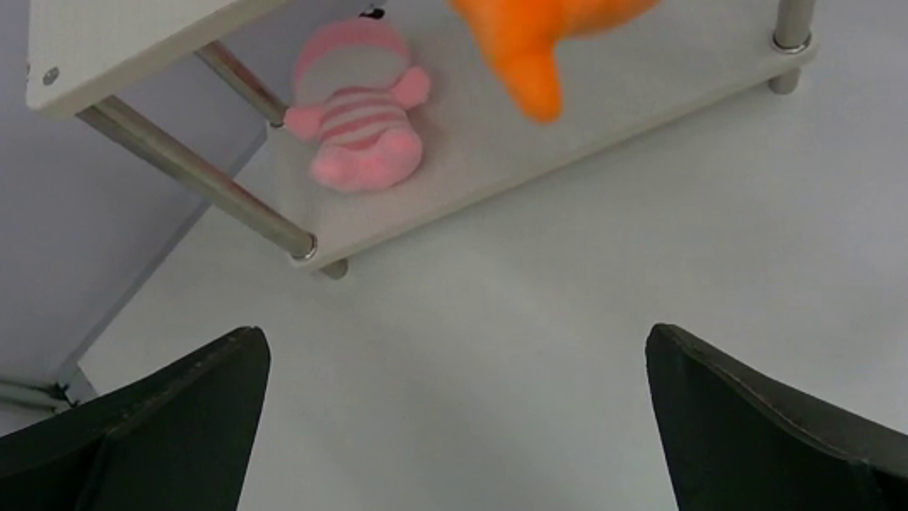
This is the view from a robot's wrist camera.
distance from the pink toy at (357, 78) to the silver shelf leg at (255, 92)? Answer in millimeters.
Roughly 122 millimeters.
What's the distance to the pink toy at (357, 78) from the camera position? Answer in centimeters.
That's 60 centimeters.
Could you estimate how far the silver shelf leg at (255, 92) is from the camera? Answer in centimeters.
Somewhere near 66 centimeters.
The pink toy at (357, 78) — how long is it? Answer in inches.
It measures roughly 7 inches.
